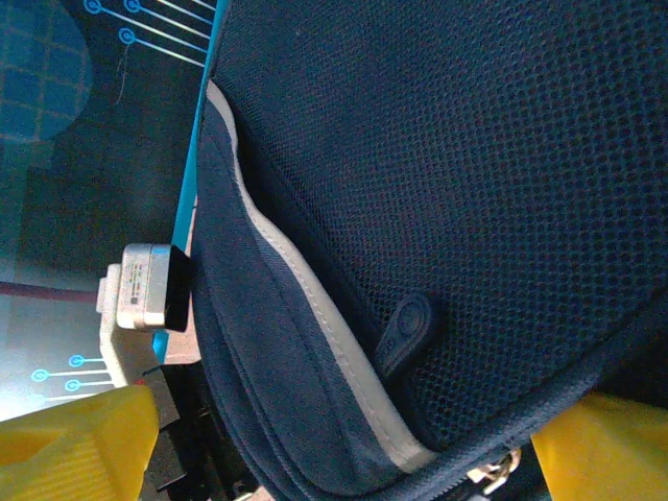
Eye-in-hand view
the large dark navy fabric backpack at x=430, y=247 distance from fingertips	42 mm
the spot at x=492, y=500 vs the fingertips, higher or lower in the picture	lower
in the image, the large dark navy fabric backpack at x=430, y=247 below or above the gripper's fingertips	above
